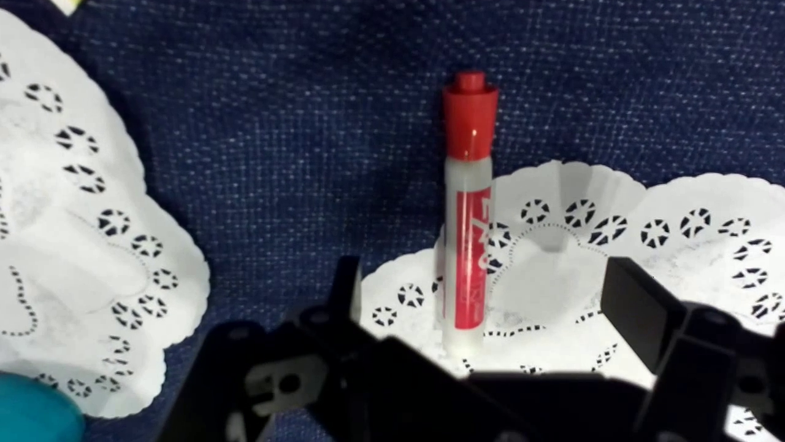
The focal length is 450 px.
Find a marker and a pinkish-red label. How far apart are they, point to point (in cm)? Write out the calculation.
Marker: at (470, 96), depth ~ 13.8 cm
Pinkish-red label: at (473, 200), depth ~ 15.4 cm
Offset in the image plane ~ 3.1 cm
Depth offset = 15.4 - 13.8 = 1.6 cm
Total distance = sqrt(offset in the image plane**2 + depth offset**2) = sqrt(3.1**2 + 1.6**2) = 3.5 cm
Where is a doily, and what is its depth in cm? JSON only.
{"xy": [105, 274], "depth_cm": 18.3}
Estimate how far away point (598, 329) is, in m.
0.202
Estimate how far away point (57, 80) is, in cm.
14.3
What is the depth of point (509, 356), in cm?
20.9
